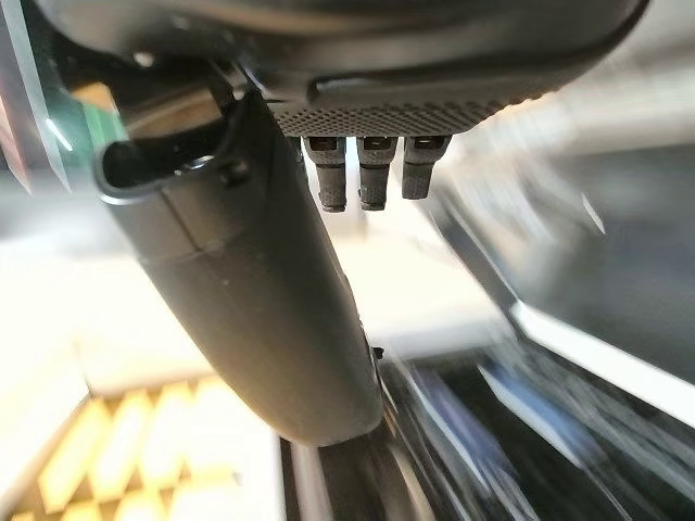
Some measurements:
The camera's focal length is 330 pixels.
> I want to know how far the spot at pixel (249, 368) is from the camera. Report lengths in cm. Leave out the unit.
7.2
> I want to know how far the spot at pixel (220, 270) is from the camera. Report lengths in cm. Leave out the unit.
5.7
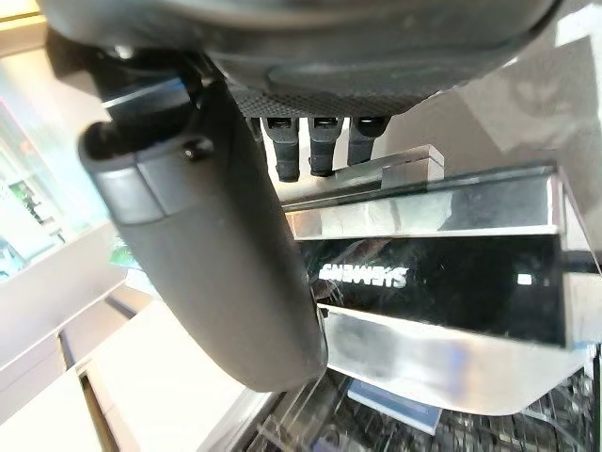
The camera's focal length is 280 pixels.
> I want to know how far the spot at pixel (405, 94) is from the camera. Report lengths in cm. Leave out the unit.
7.3
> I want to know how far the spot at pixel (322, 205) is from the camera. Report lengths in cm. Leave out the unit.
15.9
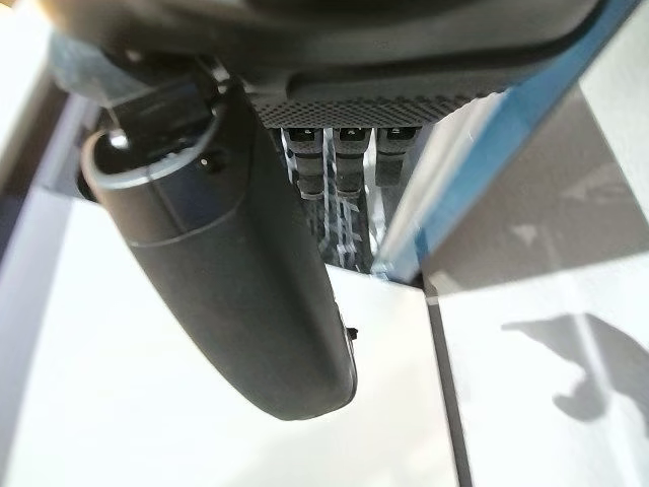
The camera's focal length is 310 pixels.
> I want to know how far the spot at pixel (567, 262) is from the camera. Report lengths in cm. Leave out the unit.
61.3
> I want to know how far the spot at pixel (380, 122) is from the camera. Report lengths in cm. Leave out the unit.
9.2
